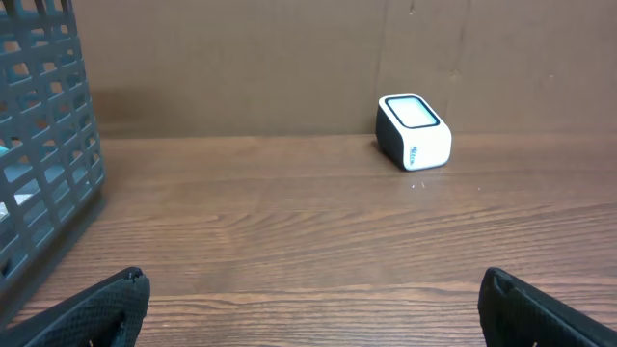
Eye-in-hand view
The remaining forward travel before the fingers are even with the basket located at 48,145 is 0.203 meters.
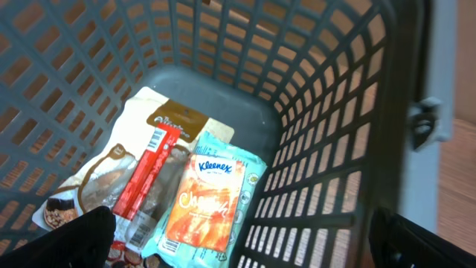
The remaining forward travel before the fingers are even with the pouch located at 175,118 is 0.253 meters.
